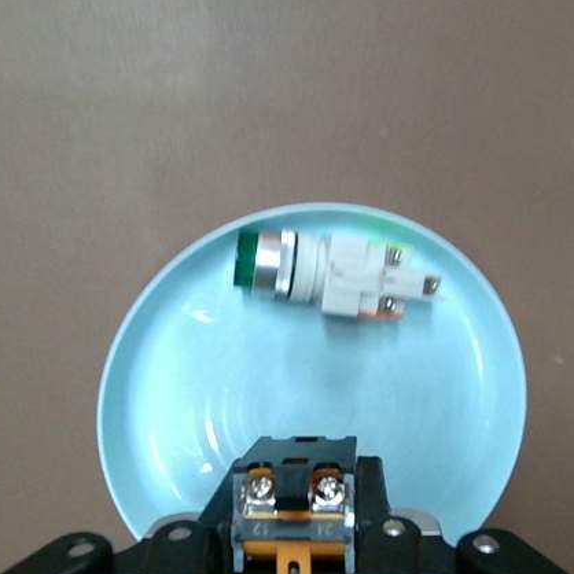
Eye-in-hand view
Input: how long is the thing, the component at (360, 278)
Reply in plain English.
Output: It's about 80 mm long.
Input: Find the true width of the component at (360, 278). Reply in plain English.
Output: It's about 30 mm across.
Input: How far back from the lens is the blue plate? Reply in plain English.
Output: 233 mm or so.
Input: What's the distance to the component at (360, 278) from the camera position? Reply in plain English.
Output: I'd estimate 204 mm.
